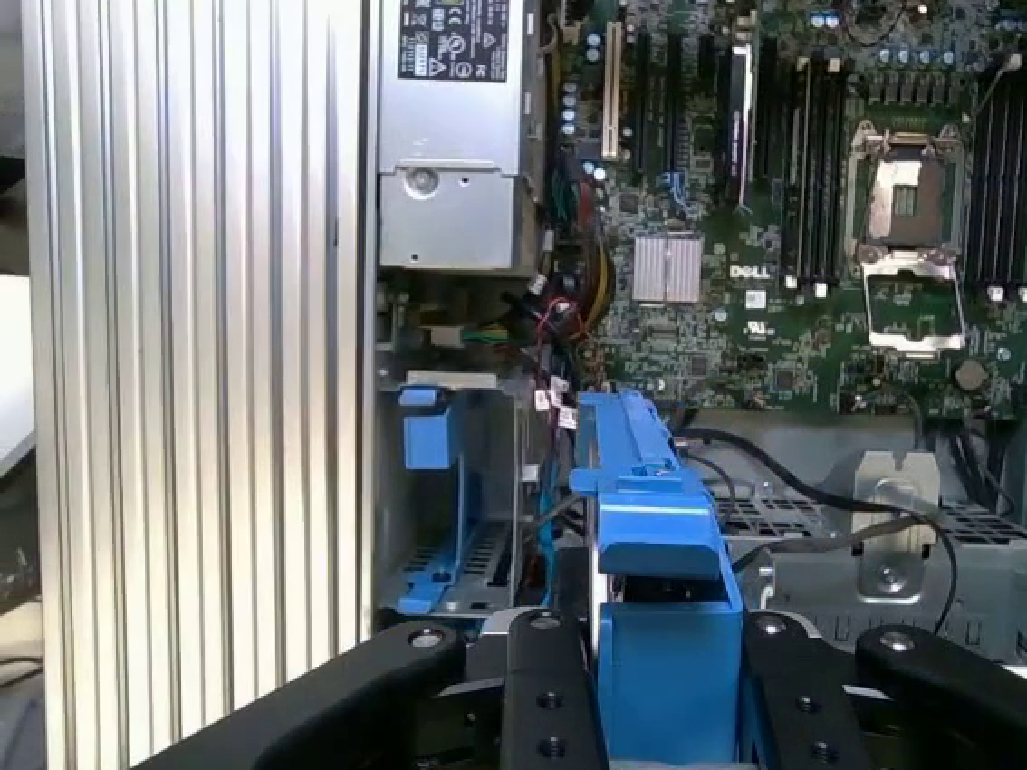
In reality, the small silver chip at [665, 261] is 44 mm wide.
